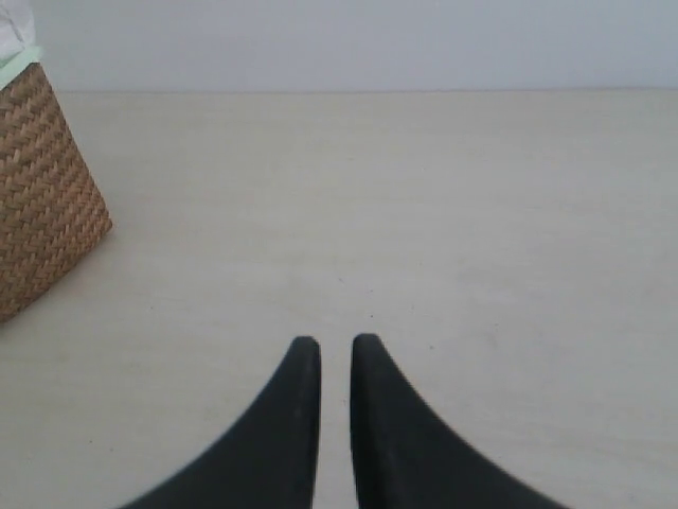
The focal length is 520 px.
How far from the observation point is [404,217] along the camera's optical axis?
1.478ft

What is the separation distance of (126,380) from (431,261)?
0.23 m

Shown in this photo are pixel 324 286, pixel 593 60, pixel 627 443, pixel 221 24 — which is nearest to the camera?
pixel 627 443

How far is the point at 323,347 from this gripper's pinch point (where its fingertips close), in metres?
0.23

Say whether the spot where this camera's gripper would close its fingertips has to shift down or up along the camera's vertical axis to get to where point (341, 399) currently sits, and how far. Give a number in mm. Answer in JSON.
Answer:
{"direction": "down", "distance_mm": 68}

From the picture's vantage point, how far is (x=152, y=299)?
40.2 cm

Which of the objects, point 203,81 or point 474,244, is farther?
point 203,81

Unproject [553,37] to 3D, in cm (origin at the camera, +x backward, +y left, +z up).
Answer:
(-58.0, -23.8, 21.5)

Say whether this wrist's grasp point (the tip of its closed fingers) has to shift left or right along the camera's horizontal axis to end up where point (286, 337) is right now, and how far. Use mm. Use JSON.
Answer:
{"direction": "left", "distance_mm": 34}

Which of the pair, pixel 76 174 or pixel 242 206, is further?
pixel 242 206

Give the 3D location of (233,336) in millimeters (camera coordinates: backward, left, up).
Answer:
(-363, 72, -72)

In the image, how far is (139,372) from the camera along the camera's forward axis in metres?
0.35

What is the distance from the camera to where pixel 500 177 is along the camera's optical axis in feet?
1.58

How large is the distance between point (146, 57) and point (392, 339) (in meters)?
0.57

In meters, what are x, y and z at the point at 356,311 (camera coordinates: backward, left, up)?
(-0.369, -0.013, -0.056)

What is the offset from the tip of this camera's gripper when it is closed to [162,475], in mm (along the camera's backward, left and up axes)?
(-168, 95, -101)

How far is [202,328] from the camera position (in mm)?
372

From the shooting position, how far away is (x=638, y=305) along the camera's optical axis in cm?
34.7

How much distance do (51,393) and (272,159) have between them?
12.06 inches

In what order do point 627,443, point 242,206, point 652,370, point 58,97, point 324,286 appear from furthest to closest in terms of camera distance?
point 58,97 → point 242,206 → point 324,286 → point 652,370 → point 627,443

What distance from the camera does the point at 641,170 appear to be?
468mm

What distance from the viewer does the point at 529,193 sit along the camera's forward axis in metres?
0.46

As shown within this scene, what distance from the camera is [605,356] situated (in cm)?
31.8

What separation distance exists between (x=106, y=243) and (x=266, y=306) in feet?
0.59

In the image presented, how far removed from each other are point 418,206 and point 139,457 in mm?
289

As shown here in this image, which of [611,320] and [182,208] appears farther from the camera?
[182,208]

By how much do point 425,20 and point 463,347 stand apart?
41.2cm
